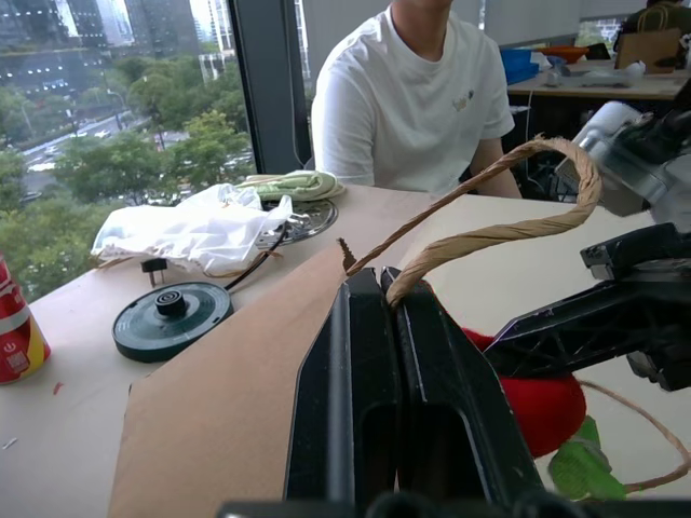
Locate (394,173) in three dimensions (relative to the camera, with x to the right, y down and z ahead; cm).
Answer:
(9.9, -20.1, 92.2)

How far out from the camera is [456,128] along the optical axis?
3.010 feet

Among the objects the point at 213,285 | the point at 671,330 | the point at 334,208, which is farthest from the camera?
the point at 334,208

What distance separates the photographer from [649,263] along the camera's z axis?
0.160m

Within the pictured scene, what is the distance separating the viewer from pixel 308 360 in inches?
2.64

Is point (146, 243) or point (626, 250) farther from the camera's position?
point (146, 243)

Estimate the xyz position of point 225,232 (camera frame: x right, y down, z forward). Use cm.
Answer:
(-15.5, -4.3, 53.8)

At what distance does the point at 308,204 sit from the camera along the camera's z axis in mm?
722

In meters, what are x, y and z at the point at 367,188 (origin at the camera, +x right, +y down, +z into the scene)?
(0.035, -0.143, 0.782)

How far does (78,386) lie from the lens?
0.373 meters

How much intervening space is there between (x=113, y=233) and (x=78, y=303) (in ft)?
0.481

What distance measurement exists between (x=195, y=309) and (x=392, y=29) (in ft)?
2.187

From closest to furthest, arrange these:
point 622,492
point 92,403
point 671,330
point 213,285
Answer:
point 671,330 < point 622,492 < point 92,403 < point 213,285

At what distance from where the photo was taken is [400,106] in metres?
0.868

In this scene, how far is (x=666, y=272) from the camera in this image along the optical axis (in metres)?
0.155

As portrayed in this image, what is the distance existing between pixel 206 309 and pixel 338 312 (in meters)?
0.389

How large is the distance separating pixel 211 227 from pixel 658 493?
0.492m

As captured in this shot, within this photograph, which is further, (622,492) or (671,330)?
(622,492)

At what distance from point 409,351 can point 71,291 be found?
1.823ft

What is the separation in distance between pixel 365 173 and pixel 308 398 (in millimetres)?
837

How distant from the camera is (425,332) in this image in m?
0.069

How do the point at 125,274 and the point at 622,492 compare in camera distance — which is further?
the point at 125,274

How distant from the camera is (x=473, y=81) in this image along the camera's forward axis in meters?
0.891
